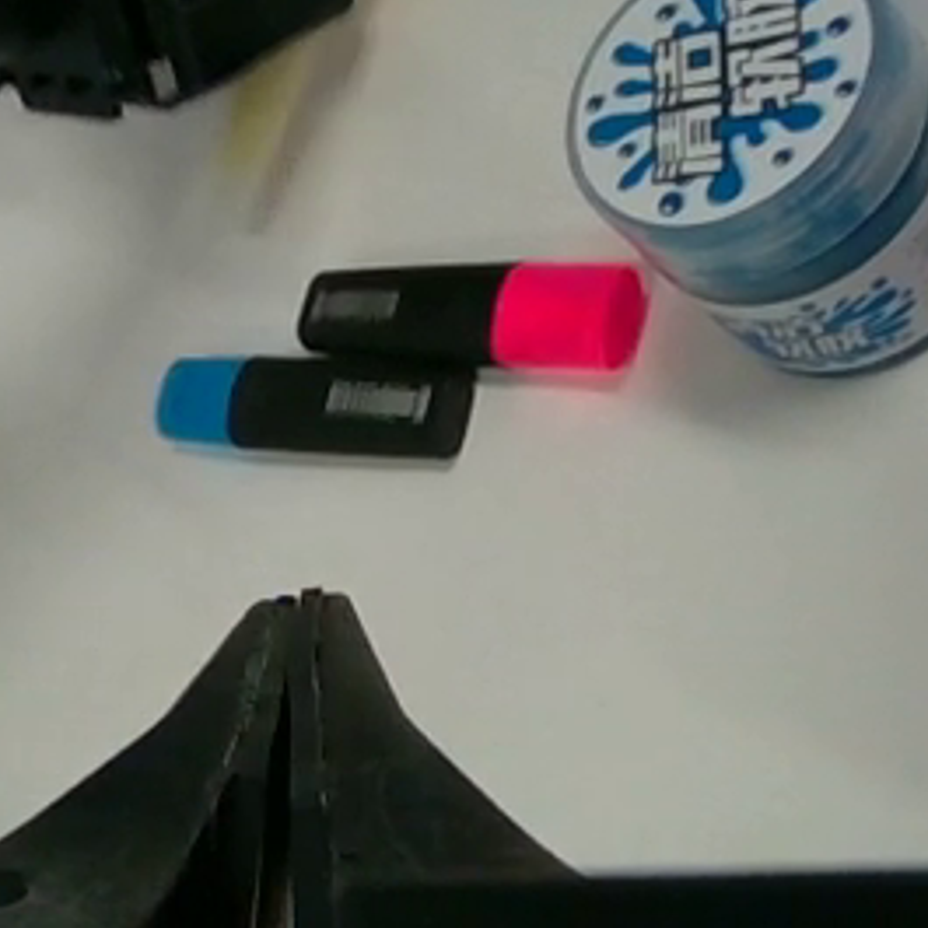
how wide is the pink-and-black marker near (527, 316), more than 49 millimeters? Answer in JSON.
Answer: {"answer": false}
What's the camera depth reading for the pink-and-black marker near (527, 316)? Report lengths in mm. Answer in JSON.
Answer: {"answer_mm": 330}
